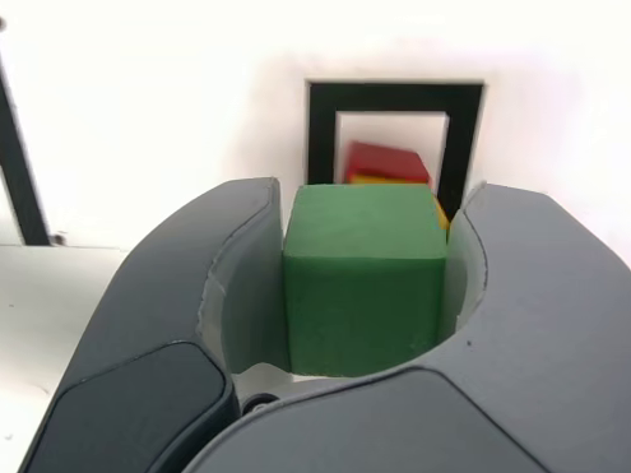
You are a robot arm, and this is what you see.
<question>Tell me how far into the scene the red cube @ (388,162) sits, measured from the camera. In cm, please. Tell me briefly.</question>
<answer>Roughly 27.6 centimetres.</answer>
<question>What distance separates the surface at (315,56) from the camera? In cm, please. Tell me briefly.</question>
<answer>That's 26.7 centimetres.</answer>
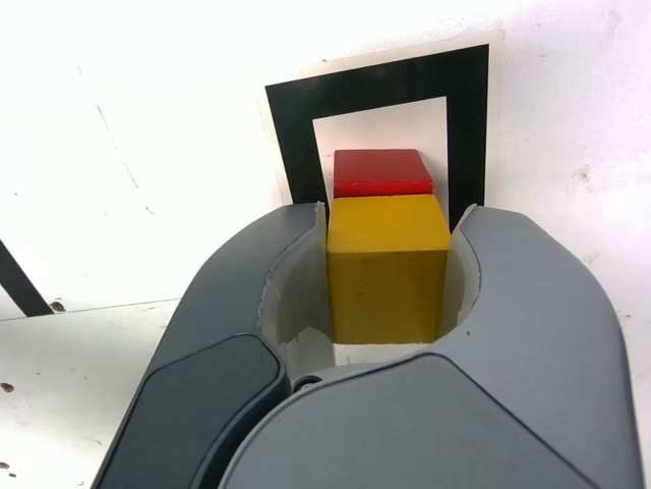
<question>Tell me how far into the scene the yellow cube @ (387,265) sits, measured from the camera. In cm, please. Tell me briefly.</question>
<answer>Roughly 11.6 centimetres.</answer>
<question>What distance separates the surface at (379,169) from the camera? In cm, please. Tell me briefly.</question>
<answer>That's 16.7 centimetres.</answer>
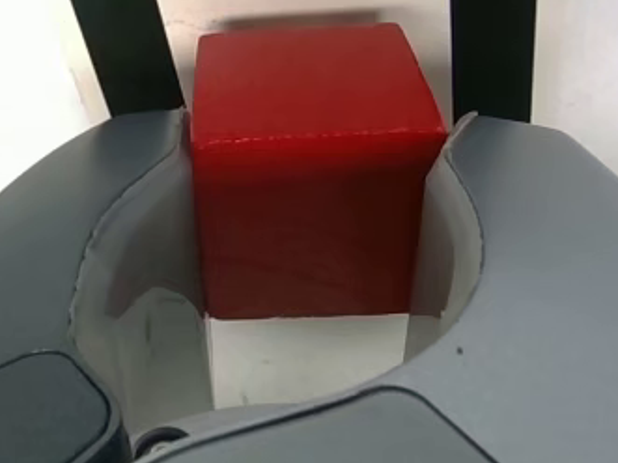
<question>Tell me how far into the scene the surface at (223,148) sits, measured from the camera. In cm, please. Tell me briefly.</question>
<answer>Roughly 10.9 centimetres.</answer>
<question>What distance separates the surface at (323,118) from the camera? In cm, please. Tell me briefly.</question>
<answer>That's 11.4 centimetres.</answer>
